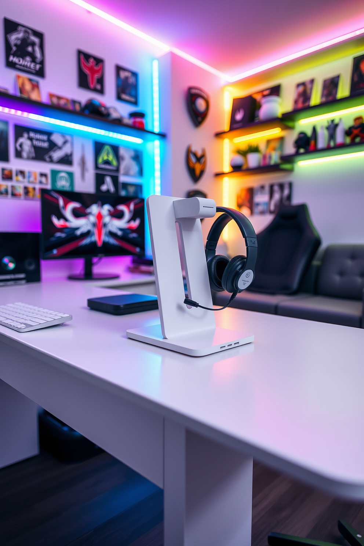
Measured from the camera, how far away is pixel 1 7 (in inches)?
86.3

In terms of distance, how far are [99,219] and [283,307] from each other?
128 cm

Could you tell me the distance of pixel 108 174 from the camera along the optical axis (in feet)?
9.28

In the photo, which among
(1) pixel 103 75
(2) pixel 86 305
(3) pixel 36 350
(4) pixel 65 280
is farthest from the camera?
(1) pixel 103 75

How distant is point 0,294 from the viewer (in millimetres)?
1565

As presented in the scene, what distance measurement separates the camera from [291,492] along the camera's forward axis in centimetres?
138

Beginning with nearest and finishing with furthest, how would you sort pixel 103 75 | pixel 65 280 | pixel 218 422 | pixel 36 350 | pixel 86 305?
1. pixel 218 422
2. pixel 36 350
3. pixel 86 305
4. pixel 65 280
5. pixel 103 75

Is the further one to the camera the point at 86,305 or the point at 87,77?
the point at 87,77

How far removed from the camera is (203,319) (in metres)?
0.85

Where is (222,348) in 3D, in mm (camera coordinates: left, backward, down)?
(-82, -745, 153)

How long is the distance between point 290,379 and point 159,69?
124 inches

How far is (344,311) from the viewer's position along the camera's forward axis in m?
2.06

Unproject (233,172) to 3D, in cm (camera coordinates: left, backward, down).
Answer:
(-47, -332, -90)

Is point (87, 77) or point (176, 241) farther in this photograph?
point (87, 77)

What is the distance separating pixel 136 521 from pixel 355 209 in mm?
2581

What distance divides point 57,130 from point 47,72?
0.37 meters

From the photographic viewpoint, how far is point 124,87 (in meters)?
2.93

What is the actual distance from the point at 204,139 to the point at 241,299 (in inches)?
65.0

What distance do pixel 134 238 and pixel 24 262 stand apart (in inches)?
30.7

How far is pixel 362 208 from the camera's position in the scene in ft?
9.30

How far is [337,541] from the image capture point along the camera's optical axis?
1.14 m

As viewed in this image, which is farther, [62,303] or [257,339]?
[62,303]

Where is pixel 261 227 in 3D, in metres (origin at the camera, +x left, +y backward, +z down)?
(-0.74, -3.43, -0.42)
